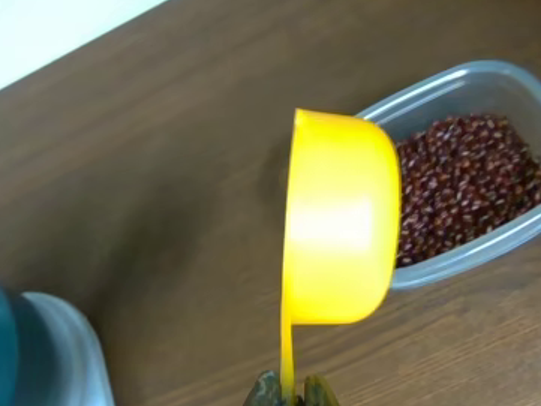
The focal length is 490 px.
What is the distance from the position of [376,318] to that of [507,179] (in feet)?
0.42

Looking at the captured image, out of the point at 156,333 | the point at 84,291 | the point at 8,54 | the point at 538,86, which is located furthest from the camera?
the point at 8,54

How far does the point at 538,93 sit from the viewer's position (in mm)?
290

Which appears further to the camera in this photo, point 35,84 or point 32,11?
point 35,84

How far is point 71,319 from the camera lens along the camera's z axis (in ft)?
1.25

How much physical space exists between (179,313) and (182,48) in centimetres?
27.2

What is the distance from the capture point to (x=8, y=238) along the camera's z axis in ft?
1.54

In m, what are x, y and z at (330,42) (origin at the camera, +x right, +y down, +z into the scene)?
(0.056, -0.148, 0.452)

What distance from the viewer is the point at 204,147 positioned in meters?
0.45

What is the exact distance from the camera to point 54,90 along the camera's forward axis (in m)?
0.53

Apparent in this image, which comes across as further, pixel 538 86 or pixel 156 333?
pixel 156 333

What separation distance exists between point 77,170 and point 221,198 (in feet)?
0.52

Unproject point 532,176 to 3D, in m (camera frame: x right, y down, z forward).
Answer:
(0.171, -0.018, 0.306)

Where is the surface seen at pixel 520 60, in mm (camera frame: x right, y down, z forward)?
(204, -116, 387)

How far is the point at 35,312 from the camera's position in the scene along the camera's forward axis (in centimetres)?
34.0

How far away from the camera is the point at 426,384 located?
31.2 cm

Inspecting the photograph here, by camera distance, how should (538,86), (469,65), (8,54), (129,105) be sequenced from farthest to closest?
(8,54) → (129,105) → (469,65) → (538,86)

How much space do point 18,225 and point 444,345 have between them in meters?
0.39

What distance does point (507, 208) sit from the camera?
30.1 cm

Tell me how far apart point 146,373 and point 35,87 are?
34.7 centimetres

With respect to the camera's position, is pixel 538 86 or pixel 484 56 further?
pixel 484 56

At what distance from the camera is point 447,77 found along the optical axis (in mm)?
315

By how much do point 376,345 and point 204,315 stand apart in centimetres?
13.4
